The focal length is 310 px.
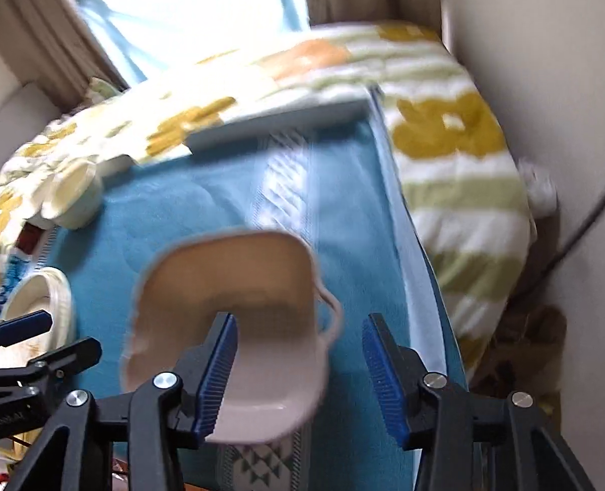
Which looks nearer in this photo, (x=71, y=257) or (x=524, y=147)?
(x=71, y=257)

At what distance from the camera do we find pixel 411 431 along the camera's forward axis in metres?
0.061

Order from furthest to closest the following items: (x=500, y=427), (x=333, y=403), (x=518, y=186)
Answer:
(x=518, y=186) → (x=333, y=403) → (x=500, y=427)

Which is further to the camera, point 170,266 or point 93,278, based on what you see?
point 93,278

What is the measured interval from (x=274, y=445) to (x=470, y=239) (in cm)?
41.1

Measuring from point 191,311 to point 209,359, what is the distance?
15.4cm

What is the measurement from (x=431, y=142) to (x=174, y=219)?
1.557ft

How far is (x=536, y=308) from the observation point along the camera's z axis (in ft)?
1.768

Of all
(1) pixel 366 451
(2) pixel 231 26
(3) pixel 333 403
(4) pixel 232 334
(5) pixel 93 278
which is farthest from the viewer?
(2) pixel 231 26

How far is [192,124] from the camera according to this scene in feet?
2.647

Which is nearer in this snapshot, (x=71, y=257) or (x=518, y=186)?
(x=71, y=257)

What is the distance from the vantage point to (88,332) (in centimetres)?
28.2

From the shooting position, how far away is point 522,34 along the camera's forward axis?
47.9 centimetres

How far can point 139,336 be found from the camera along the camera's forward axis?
176 millimetres

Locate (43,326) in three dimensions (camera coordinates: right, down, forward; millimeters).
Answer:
(-191, 61, 163)

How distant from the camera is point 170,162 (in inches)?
16.09

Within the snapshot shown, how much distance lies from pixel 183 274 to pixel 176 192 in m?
0.187

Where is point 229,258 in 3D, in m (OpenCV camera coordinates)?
(-0.053, 0.009, 0.222)

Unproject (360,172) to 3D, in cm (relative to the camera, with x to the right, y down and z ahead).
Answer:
(5.9, -7.4, 30.5)

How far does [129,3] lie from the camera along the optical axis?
3.365 ft

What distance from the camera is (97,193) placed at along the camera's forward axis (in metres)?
0.385

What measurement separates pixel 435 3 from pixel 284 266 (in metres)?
1.310

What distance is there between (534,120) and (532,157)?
0.325 ft
